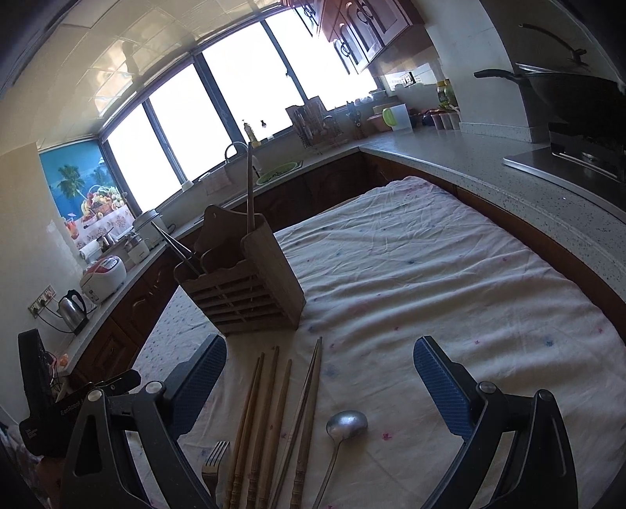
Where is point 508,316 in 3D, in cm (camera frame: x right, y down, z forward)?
(19.2, 4.9, 18.4)

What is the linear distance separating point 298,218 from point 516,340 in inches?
53.27

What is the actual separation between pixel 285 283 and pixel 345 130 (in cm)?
157.4

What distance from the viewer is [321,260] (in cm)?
43.6

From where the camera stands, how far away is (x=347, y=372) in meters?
0.229

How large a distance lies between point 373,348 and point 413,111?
1.692 meters

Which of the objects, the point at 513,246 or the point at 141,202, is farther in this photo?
the point at 141,202

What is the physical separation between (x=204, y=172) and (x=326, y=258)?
201.9 centimetres

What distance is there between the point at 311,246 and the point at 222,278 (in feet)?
0.810

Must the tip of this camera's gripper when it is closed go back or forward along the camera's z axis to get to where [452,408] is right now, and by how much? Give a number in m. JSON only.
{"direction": "back", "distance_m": 0.063}

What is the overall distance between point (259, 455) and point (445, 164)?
60.0 centimetres

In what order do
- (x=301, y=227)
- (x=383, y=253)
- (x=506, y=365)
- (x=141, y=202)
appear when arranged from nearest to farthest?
(x=506, y=365)
(x=383, y=253)
(x=301, y=227)
(x=141, y=202)

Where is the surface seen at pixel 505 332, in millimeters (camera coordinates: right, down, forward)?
(180, 61, 173)

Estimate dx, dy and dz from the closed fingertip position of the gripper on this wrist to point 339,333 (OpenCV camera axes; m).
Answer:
(0.025, 0.040, 0.147)

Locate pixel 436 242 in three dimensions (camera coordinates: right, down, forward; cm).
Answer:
(18.0, -4.0, 33.4)

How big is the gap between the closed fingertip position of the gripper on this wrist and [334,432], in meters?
0.114

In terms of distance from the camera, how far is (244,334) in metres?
0.350

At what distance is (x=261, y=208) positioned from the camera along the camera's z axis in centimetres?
138.3

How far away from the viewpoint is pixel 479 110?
0.523 meters

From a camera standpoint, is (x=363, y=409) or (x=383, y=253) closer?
(x=363, y=409)

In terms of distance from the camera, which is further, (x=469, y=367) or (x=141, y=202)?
(x=141, y=202)

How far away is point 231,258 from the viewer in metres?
0.317

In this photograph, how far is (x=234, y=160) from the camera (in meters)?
1.702

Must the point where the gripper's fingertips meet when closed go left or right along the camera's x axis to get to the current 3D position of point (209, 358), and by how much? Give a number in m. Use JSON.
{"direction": "left", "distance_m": 0.048}

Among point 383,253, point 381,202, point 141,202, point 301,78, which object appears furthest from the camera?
point 141,202

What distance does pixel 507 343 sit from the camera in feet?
0.536

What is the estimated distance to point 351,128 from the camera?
1.496 m
